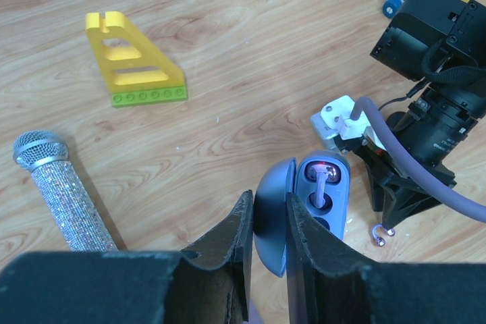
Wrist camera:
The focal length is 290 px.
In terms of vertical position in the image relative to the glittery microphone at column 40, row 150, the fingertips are further down.
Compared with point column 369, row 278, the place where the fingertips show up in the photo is higher.
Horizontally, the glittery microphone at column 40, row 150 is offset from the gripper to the left.
